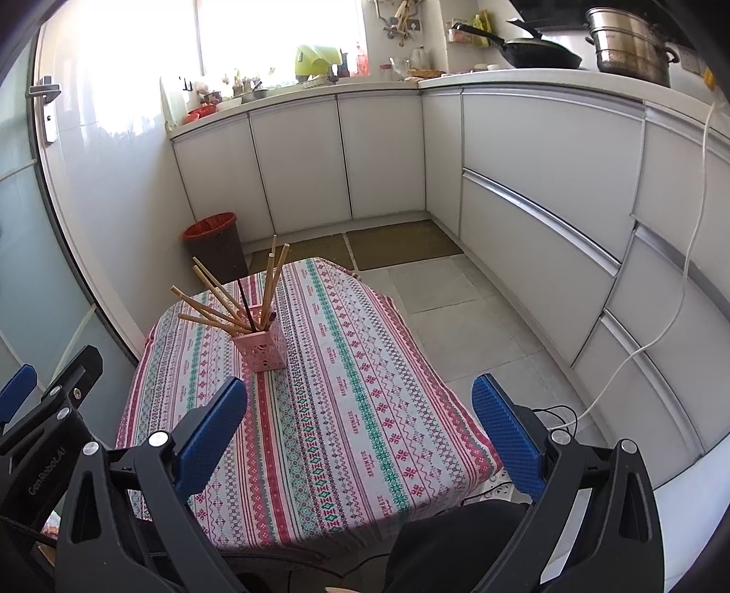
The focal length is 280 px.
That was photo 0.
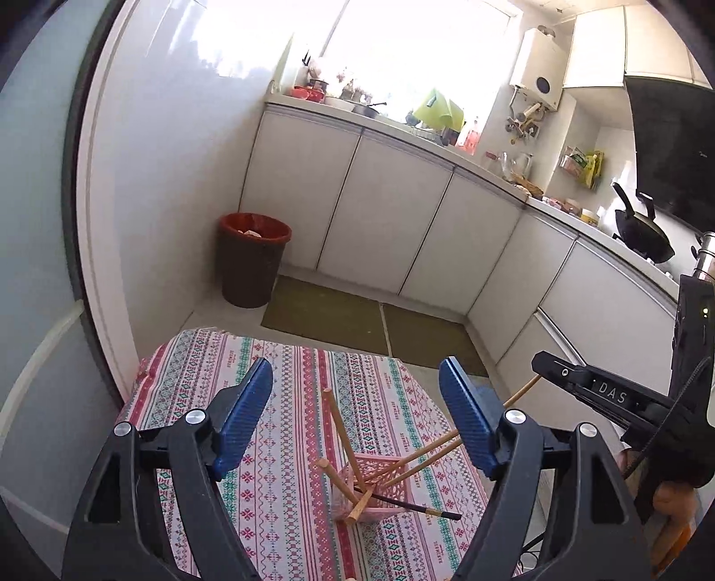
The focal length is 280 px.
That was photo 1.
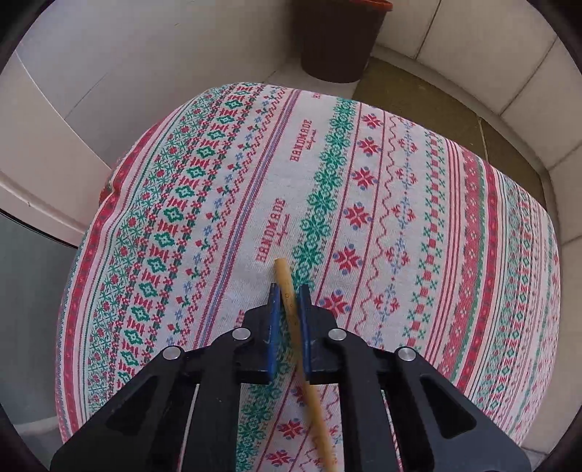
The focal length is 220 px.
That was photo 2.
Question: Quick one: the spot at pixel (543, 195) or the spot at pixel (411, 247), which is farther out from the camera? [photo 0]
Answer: The spot at pixel (411, 247) lies farther out.

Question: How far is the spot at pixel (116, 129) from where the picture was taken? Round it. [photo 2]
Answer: Its depth is about 22 centimeters.

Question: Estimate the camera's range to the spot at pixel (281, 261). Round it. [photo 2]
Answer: 13 centimeters, roughly.

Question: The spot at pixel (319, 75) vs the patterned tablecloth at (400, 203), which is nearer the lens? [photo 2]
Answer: The patterned tablecloth at (400, 203) is nearer the lens.

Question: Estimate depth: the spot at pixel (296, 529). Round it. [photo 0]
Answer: It's about 27 centimeters away.

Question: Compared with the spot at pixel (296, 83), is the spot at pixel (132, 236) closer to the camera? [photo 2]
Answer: Yes.

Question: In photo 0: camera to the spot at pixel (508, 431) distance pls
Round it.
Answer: Around 8 centimeters.

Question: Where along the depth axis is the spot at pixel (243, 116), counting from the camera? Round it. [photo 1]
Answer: That's 71 centimeters.

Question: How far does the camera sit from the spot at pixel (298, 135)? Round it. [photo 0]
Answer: Depth: 109 centimeters.

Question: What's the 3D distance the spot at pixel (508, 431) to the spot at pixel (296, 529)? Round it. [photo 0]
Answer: Close to 34 centimeters.

